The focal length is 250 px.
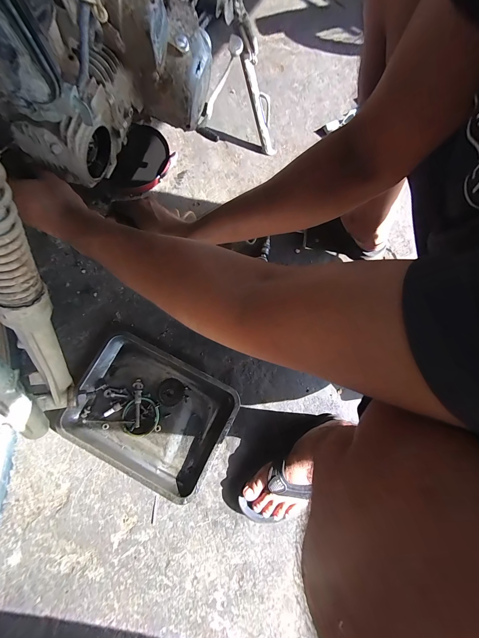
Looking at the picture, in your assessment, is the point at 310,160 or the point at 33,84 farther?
the point at 310,160

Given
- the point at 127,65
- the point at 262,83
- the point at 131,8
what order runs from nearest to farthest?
the point at 131,8
the point at 127,65
the point at 262,83

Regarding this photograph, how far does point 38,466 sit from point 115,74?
745 millimetres

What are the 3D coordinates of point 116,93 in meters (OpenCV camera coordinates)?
(-0.183, -0.335, 0.370)

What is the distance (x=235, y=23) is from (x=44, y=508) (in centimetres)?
113.9

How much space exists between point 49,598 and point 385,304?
0.800 metres

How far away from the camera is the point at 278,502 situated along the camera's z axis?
0.489 meters

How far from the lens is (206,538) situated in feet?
1.688

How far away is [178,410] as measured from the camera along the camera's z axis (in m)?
0.568

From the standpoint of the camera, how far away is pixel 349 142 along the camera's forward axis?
0.290m

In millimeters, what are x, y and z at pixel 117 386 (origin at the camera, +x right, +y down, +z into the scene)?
(-284, 158, 580)

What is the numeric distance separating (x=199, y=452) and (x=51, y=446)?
32.8 centimetres

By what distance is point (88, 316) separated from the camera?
24.70 inches

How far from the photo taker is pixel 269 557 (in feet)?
1.664

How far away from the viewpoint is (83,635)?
482mm

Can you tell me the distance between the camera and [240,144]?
771mm

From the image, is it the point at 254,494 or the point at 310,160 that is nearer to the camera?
the point at 310,160

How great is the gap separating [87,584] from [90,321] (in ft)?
1.778

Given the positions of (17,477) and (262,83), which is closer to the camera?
(17,477)

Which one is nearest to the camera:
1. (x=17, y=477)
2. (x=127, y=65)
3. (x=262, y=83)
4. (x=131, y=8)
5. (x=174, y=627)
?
(x=131, y=8)

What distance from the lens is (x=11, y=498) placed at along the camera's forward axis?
53.1 centimetres

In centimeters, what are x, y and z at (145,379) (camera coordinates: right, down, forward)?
(-22.1, 14.1, 58.4)

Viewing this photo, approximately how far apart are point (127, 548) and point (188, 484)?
174 millimetres
